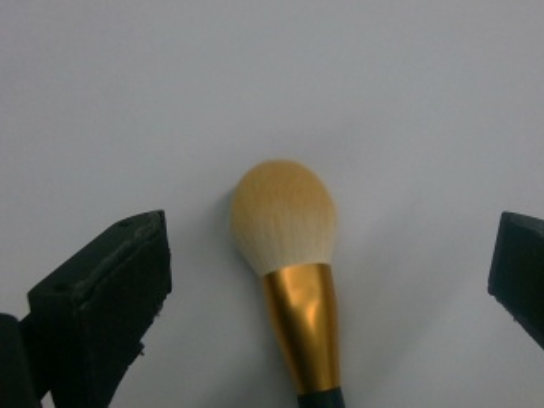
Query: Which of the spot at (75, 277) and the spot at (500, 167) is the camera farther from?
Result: the spot at (500, 167)
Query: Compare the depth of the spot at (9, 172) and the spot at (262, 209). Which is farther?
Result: the spot at (9, 172)
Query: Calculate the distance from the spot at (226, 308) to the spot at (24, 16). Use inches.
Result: ~9.6in
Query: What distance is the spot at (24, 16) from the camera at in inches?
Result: ~10.1in
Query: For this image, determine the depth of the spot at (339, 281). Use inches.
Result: ~6.6in
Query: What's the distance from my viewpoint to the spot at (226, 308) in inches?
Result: ~6.5in
